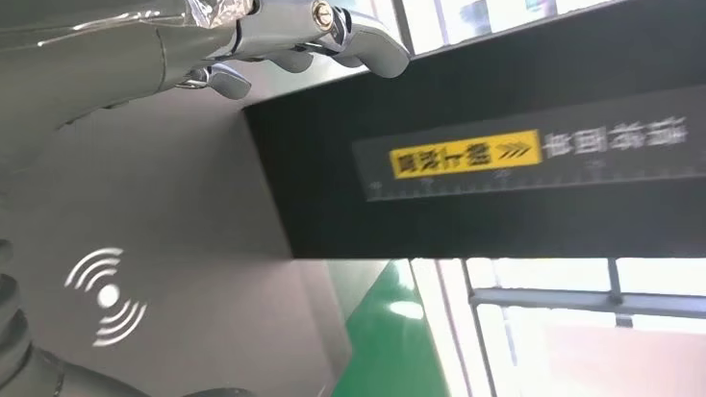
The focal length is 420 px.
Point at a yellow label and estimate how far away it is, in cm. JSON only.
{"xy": [503, 151], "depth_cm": 21.9}
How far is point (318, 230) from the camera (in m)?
0.306
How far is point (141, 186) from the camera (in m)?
0.231
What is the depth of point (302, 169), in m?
0.294
